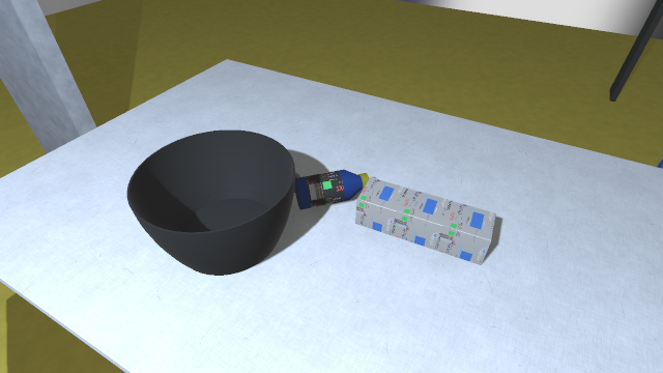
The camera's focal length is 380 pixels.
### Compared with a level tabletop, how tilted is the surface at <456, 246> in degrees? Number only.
90

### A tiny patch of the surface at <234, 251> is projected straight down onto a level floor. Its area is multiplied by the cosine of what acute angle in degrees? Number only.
78

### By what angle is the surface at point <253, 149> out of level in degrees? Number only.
82

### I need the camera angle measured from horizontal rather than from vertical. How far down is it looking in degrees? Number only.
41

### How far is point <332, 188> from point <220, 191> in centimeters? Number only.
20.2

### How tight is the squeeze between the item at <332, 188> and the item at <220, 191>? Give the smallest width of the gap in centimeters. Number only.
2.1

